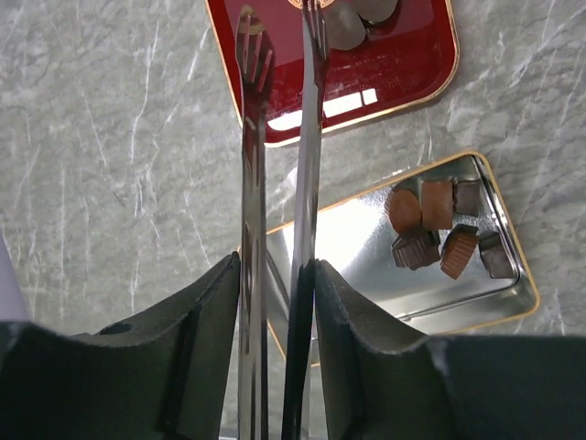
In the robot's view, is the chocolate located at (436, 192) wider than 4 centimetres? Yes or no? -> No
Toward the chocolate located at (436, 192) in the image: is the red tray located at (406, 63) moved up or down? -> Down
answer left or right: which way must the red tray located at (406, 63) move to be horizontally centred in the image? -> Left
